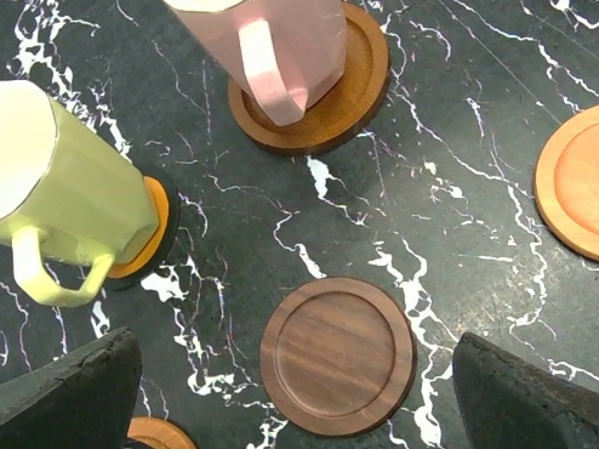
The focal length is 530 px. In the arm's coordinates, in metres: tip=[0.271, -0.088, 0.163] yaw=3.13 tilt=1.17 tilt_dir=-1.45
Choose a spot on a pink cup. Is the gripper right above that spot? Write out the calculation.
Pink cup: pixel (268, 26)
Going straight down, the gripper lands at: (378, 381)
Offset right in the picture ~ -0.029 m
Offset up in the picture ~ 0.152 m
Picture right, in the arm's axes = (cos(yaw), sin(yaw)) = (cos(3.13), sin(3.13)) = (-1.000, 0.012)
Picture up, in the arm's axes = (-sin(yaw), cos(yaw)) = (-0.012, -1.000)
Move = offset right * picture right + offset up * picture up = -0.029 * (-1.000, 0.012) + 0.152 * (-0.012, -1.000) = (0.027, -0.152) m
Goal = tip + move = (0.271, -0.088) + (0.027, -0.152) = (0.298, -0.240) m
Distance to move = sqrt(0.027**2 + (-0.152)**2) = 0.154 m
Lined up (within 0.02 m)? 0.154 >= 0.02, so no
